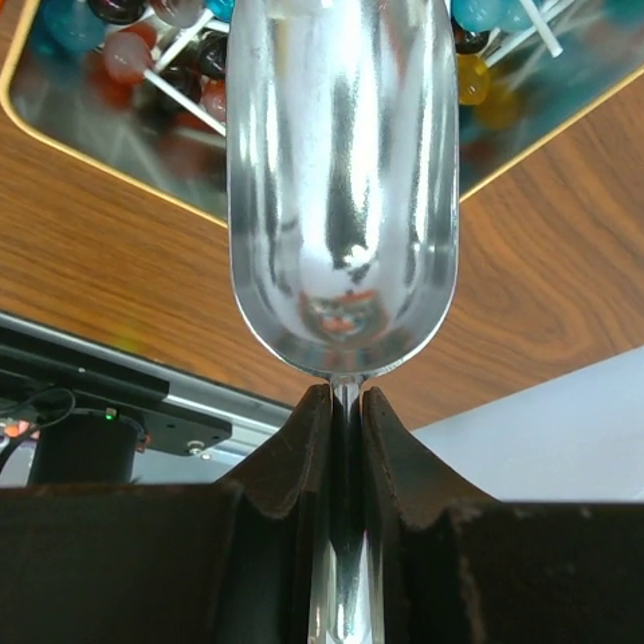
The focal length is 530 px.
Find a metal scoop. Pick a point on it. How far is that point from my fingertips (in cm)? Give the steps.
Where the fingertips would meet: at (347, 394), depth ≈ 14.9 cm
Metal scoop: at (344, 90), depth ≈ 11.8 cm
Ahead = object depth − fingertip depth = 11.8 − 14.9 = -3.1 cm
Right of the fingertips ≈ -0.1 cm
Down from the fingertips ≈ -7.2 cm
Total distance = √(ahead² + right² + down²) = √((-3.1)² + (-0.1)² + (-7.2)²) = 7.8 cm
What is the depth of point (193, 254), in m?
0.25
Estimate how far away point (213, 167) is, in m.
0.18
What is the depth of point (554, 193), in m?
0.23
